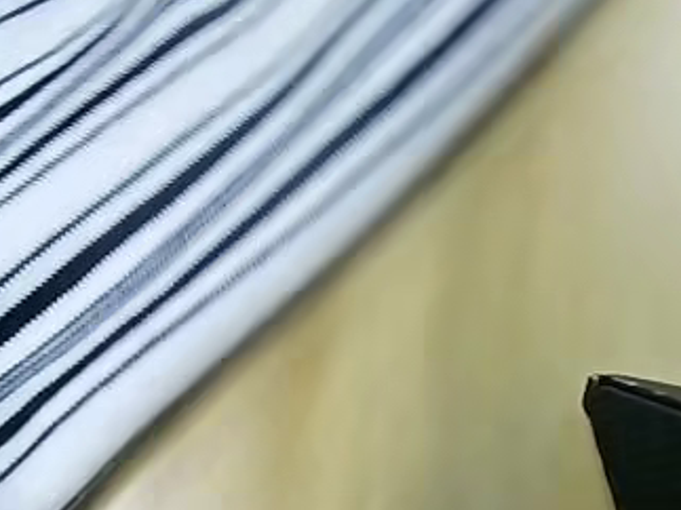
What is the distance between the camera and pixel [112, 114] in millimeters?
116 millimeters.

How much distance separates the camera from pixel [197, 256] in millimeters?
104 millimeters.

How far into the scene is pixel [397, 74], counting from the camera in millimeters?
127 millimeters.

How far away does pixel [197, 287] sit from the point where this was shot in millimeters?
102 millimeters.

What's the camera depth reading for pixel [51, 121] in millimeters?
115 millimeters.

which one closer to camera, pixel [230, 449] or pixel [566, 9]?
Pixel [230, 449].

